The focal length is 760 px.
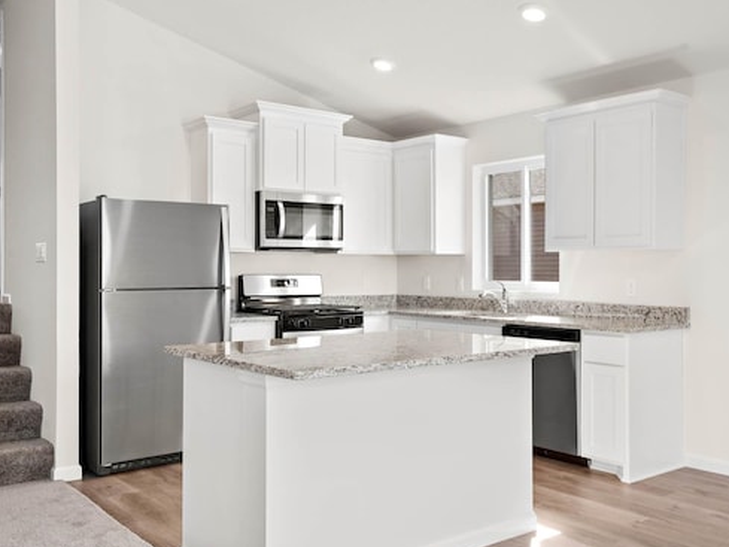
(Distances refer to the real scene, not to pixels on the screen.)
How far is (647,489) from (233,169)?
131 inches

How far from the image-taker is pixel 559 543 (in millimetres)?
3243

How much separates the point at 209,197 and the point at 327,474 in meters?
2.91

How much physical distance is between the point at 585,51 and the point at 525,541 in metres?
2.78

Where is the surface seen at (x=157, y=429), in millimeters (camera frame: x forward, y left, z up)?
(4578, 1240, -937)

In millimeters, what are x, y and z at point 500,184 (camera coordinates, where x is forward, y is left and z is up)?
(5862, -1055, 695)

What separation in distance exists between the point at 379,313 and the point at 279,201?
1.16m

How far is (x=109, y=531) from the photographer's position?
3419 millimetres

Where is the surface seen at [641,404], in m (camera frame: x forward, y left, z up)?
(4.29, -1.58, -0.75)

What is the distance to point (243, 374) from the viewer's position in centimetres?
270

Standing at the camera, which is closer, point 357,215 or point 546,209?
point 546,209

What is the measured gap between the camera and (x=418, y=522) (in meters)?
3.01

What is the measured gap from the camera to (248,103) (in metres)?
5.81

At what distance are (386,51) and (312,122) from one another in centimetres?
85

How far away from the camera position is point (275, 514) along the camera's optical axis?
261 cm

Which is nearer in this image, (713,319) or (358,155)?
(713,319)

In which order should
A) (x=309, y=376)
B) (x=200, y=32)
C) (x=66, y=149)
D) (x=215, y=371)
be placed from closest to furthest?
(x=309, y=376)
(x=215, y=371)
(x=66, y=149)
(x=200, y=32)

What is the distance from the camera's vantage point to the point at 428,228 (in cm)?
589

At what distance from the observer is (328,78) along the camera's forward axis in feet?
18.5

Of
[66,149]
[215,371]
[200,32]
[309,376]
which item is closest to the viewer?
[309,376]

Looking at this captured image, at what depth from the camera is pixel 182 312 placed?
15.4 feet

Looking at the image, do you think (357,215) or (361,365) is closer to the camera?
(361,365)

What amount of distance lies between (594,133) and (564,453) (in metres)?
1.97
